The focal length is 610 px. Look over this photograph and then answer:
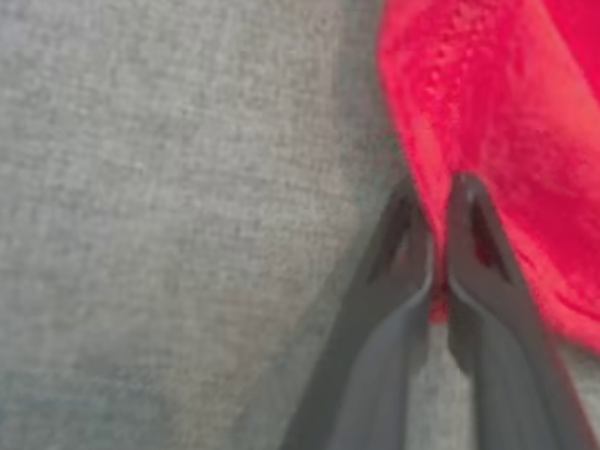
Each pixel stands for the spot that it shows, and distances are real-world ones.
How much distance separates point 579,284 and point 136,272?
7.7cm

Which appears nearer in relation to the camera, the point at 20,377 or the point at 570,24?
the point at 20,377

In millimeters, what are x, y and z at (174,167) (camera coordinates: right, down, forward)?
(-19, -9, 97)

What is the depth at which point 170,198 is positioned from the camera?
0.318 feet

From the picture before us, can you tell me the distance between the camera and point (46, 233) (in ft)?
0.304

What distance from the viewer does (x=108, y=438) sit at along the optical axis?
0.093 m

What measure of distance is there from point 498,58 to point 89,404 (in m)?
0.086

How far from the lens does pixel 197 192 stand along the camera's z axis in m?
0.098

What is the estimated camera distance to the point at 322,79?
4.11 inches

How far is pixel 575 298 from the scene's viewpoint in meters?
0.109

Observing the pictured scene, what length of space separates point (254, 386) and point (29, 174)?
0.045 metres

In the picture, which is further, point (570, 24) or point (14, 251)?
point (570, 24)

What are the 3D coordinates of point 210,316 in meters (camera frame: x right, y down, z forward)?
(-0.013, 0.014, 0.098)

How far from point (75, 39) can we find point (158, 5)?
0.52 inches

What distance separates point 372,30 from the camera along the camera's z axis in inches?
4.25

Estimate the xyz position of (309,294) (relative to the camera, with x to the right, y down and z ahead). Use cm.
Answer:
(0.2, 1.1, 10.1)

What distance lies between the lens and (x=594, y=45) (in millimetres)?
114

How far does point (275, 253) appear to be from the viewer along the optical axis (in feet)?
0.330
